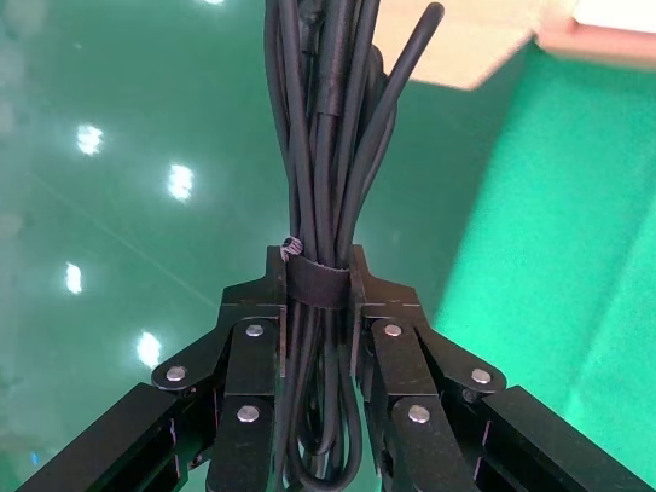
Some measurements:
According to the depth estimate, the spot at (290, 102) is 13.9 cm from the camera.
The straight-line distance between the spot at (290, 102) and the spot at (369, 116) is 2.2 cm.
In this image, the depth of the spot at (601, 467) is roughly 8.9 cm.
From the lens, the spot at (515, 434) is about 9.7 cm away.
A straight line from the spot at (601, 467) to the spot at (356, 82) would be 9.9 cm long.
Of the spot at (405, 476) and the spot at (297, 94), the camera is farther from the spot at (297, 94).
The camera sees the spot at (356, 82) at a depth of 13.7 cm.
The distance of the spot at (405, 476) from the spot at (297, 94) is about 9.5 cm.
